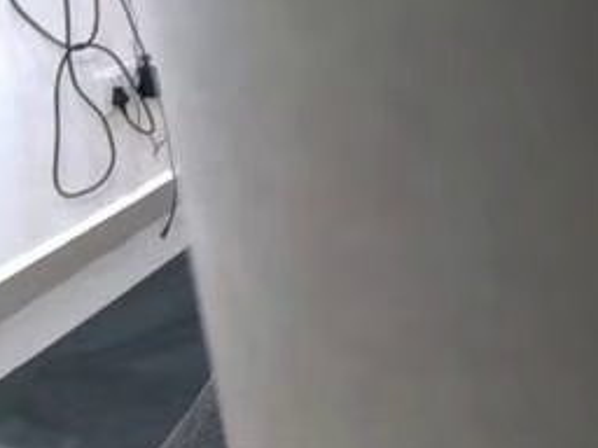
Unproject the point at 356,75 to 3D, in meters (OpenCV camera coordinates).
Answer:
(0.003, -0.008, 0.052)

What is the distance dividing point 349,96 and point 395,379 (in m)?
0.017

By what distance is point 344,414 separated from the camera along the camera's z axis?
0.061 m

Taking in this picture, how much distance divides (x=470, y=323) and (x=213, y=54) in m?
0.021

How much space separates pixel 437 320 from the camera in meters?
0.055

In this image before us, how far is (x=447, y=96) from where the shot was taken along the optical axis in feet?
0.163

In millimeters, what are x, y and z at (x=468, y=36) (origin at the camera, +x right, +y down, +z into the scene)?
(9, -10, 48)

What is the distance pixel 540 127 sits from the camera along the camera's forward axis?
1.91 inches

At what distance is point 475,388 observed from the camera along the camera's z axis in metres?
0.056

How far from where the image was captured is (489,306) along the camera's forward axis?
53 mm

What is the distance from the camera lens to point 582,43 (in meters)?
0.047

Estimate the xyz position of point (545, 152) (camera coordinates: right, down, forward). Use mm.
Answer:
(13, -4, 49)

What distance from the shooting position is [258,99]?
0.183 feet

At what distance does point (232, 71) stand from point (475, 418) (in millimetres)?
25

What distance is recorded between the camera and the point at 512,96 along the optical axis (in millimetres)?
49
